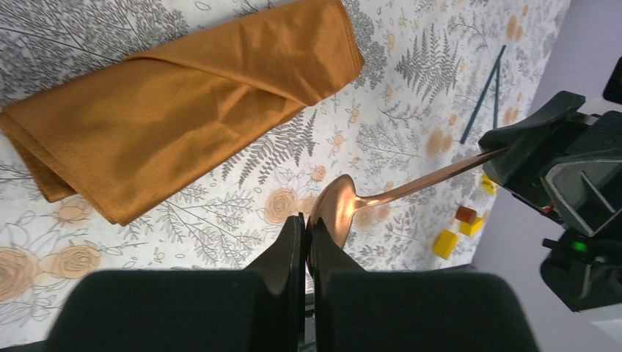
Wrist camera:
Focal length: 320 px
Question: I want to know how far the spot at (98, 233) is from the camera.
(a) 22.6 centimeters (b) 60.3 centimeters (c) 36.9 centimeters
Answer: a

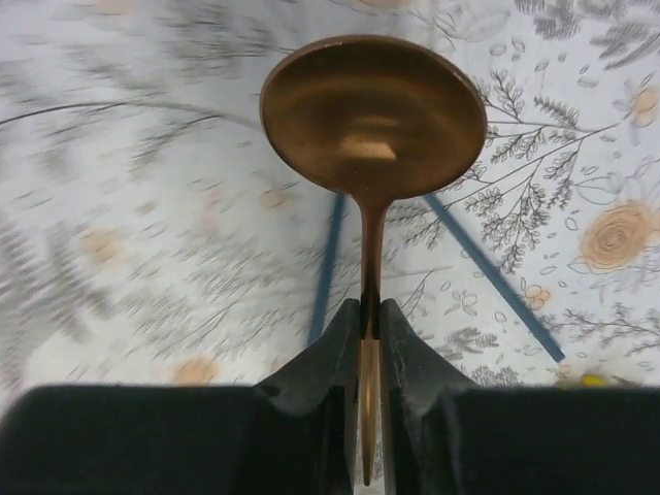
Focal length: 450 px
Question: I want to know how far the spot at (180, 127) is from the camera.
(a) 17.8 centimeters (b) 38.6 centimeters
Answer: a

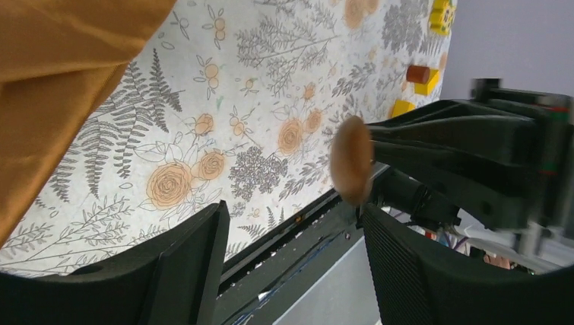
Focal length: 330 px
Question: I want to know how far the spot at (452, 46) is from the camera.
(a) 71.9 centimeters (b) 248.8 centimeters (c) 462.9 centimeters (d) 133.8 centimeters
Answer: a

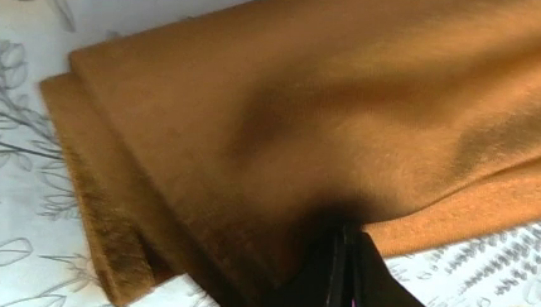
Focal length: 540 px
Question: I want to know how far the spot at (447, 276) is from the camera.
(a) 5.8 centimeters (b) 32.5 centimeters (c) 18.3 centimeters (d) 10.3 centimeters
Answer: c

